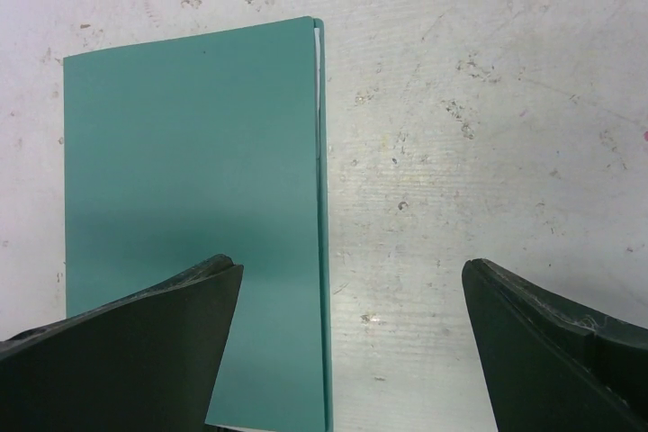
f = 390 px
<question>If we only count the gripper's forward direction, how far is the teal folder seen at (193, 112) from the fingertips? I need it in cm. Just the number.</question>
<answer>19.0</answer>
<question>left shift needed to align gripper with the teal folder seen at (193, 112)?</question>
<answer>Yes.</answer>
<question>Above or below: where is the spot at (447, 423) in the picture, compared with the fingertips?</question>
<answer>Below.</answer>
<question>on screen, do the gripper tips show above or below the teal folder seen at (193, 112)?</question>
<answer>Below.</answer>
